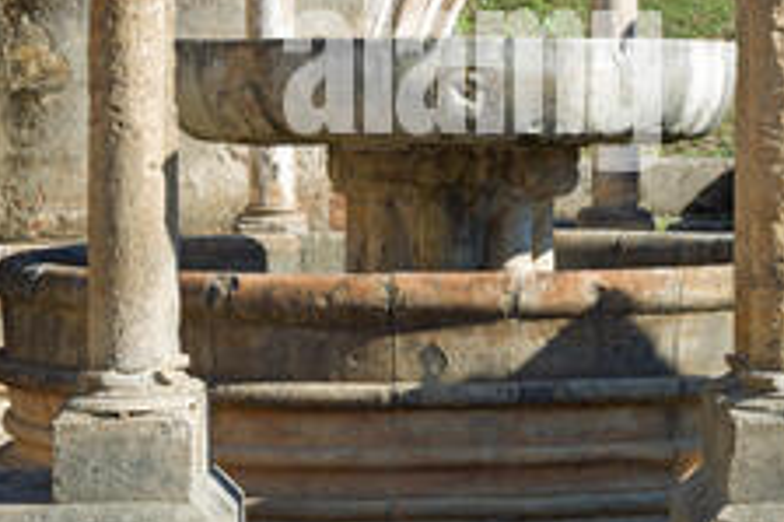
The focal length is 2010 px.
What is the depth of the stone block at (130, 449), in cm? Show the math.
Endpoints: (52, 441), (208, 441)
Real size ≈ 36.9 cm
Size in pixels = 208 - 52 = 156 px
Distance from the camera = focal length × real size / size in pixels = 2010 × 36.9 / 156 = 475.4 cm
